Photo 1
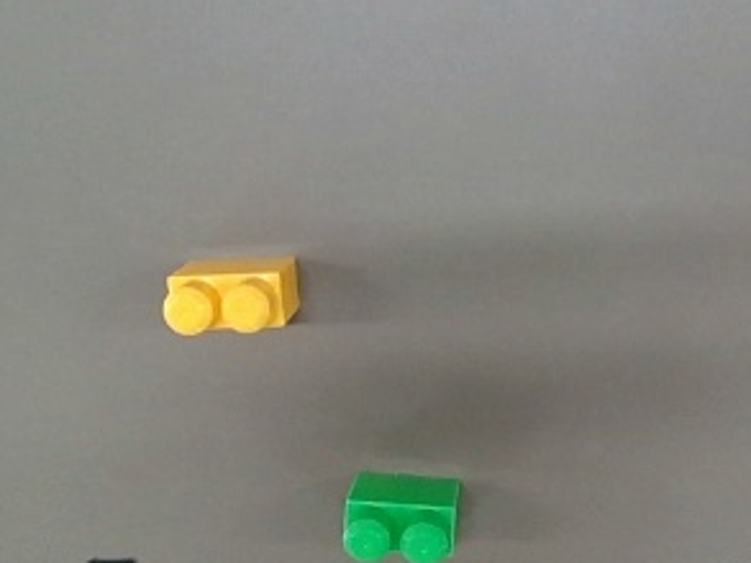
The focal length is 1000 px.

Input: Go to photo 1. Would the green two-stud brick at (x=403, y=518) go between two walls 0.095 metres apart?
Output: yes
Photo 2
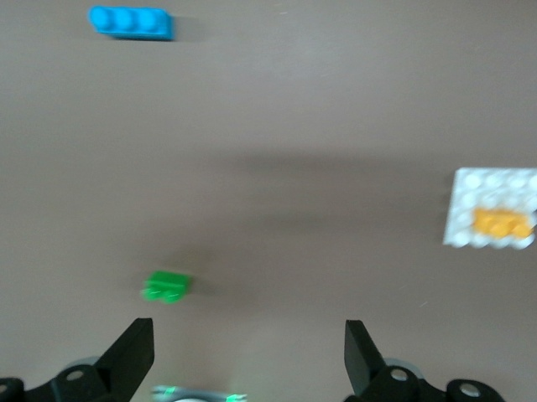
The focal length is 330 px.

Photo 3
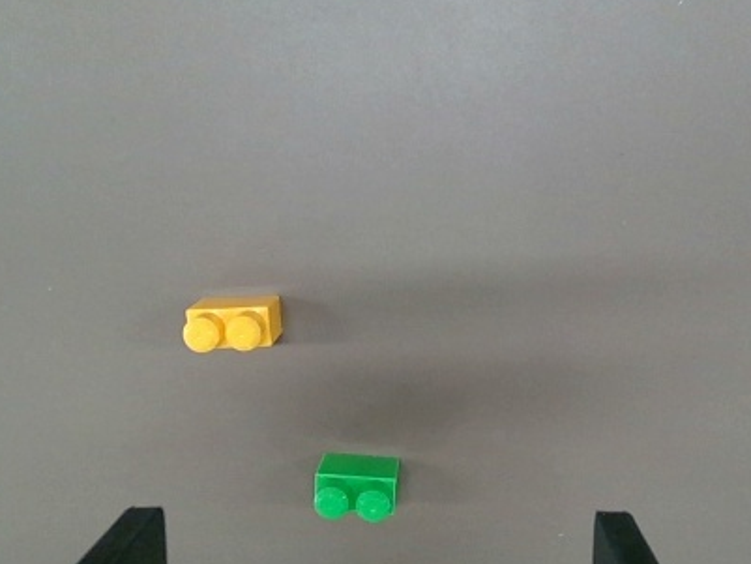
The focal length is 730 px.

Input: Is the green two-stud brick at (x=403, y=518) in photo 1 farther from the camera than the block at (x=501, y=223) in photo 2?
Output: yes
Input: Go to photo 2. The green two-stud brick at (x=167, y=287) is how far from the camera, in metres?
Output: about 0.568 metres
